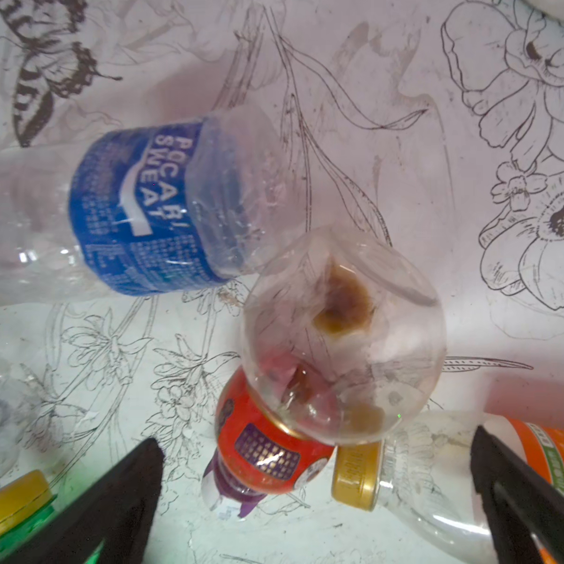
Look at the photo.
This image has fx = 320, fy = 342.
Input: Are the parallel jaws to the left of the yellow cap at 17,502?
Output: Nope.
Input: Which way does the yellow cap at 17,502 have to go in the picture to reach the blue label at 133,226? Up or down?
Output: up
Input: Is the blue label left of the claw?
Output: Yep.
